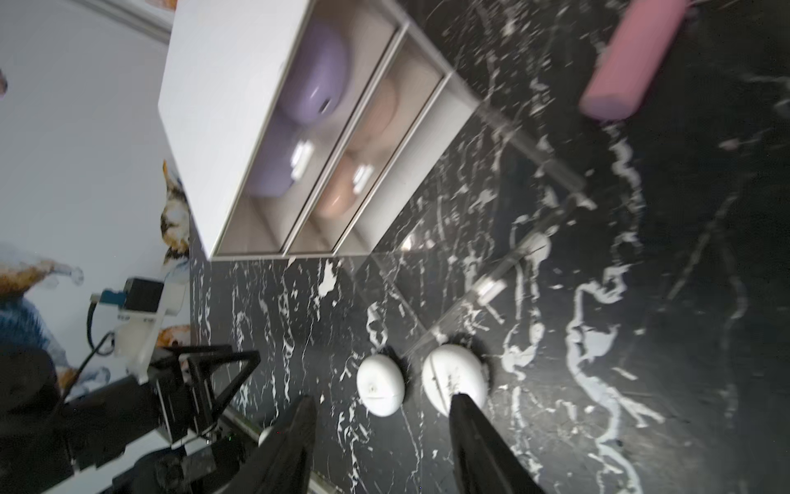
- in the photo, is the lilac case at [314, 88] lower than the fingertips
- nope
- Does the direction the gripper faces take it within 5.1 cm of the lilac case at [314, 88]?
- nope
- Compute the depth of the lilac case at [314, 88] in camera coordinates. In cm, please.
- 14.5 cm
